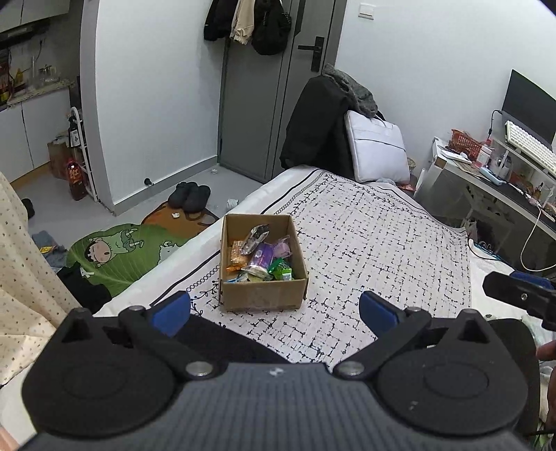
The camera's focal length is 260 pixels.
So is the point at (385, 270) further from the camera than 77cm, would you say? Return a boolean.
false
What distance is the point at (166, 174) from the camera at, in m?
1.526m
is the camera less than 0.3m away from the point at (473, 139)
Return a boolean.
false
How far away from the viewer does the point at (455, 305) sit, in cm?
51.1cm
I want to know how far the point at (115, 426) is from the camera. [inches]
1.3in
